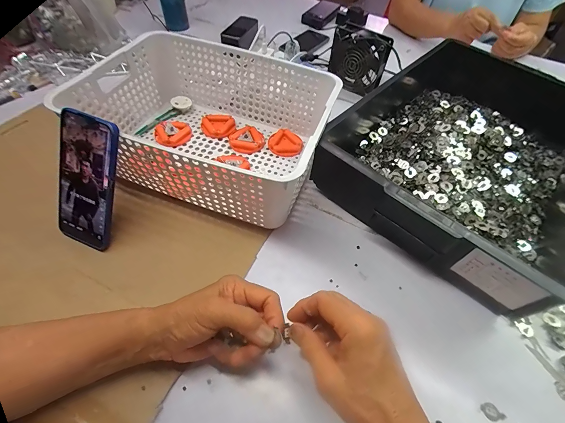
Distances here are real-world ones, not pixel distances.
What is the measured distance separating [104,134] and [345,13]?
0.898 m

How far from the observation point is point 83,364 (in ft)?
0.852

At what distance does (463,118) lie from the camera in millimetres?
524

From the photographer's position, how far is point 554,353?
34.7 cm

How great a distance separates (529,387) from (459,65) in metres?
0.644

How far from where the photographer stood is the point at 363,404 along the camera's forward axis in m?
0.204

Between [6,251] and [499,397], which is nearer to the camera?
[499,397]

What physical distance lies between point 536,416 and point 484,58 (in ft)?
2.258

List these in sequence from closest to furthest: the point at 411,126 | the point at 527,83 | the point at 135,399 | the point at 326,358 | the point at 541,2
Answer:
the point at 326,358, the point at 135,399, the point at 411,126, the point at 527,83, the point at 541,2

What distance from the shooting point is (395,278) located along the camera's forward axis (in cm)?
39.4

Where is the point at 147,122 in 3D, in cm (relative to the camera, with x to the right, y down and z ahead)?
(-25.6, -16.9, 54.6)

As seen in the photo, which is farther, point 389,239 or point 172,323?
point 389,239

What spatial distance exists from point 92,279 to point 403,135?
1.772 ft

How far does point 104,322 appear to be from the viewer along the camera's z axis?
0.276 metres

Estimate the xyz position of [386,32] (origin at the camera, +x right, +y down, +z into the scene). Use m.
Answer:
(0.342, -0.592, 0.948)

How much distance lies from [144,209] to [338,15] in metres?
0.869

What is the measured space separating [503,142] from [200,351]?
0.585 meters

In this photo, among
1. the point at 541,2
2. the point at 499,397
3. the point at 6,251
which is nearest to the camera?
the point at 499,397

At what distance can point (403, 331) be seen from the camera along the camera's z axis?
1.161ft

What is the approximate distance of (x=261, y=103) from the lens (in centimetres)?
54.3

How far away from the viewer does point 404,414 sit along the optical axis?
202mm

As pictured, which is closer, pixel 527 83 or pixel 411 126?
pixel 411 126

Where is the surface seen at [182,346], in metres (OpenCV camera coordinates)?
(-0.093, 0.125, 0.267)
